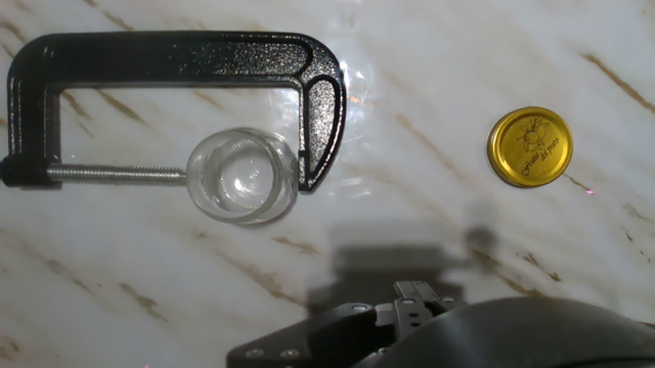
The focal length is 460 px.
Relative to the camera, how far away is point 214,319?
431 mm

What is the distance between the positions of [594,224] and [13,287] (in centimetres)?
53.8

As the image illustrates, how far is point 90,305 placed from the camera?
430 millimetres

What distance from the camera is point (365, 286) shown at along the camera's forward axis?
0.429 meters

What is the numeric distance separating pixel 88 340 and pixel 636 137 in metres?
0.536

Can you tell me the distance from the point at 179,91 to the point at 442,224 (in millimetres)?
269

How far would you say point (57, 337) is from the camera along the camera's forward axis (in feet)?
1.413

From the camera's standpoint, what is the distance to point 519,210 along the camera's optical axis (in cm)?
42.6

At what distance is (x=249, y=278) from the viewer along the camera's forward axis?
43.0 cm

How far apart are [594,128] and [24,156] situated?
50.9 centimetres

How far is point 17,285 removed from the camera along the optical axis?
1.407 ft

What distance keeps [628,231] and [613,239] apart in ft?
0.052

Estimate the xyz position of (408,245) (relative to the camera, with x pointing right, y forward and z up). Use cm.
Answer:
(6.9, 42.8, -5.6)

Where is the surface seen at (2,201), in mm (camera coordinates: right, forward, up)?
(-305, 427, -15)

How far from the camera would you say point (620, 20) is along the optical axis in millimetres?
416

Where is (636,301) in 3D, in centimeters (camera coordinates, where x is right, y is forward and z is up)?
(28.0, 43.0, -10.7)

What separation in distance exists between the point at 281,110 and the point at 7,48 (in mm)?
256

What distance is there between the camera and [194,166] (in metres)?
0.340
